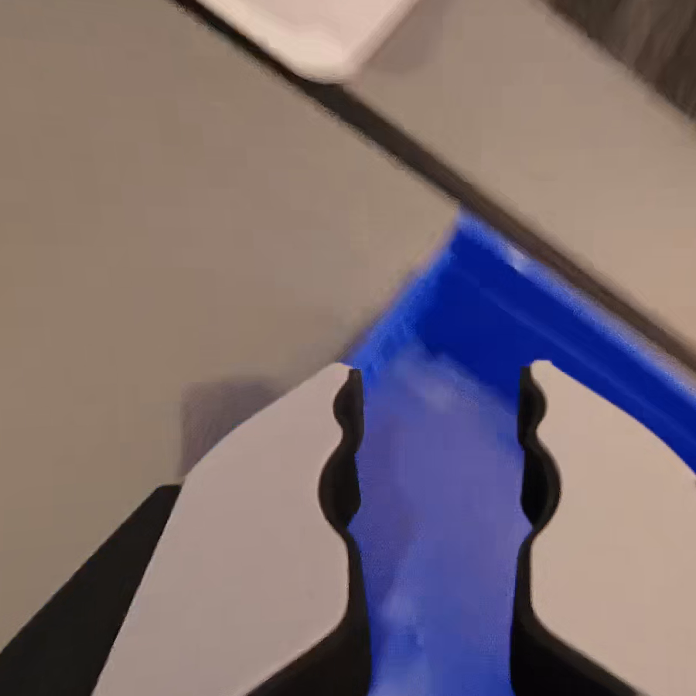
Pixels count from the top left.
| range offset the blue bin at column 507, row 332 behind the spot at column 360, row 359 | 0.057 m |
